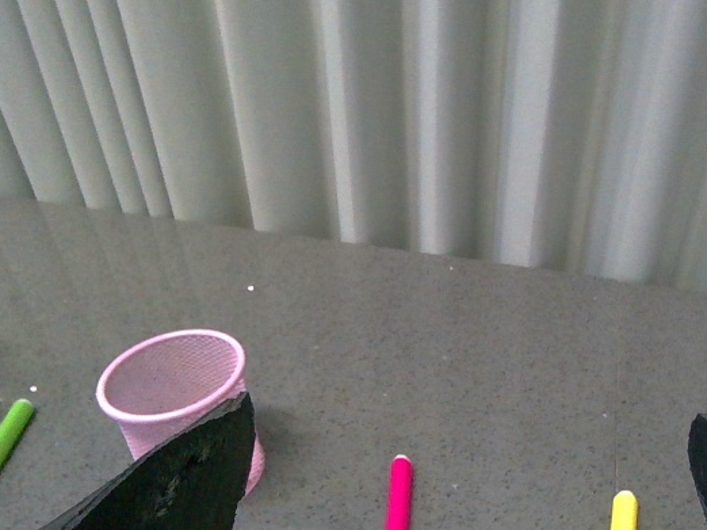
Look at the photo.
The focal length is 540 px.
To touch the yellow marker at column 623, row 525, the robot must shift its gripper 11.7cm to the right, 22.9cm down and 15.3cm forward.
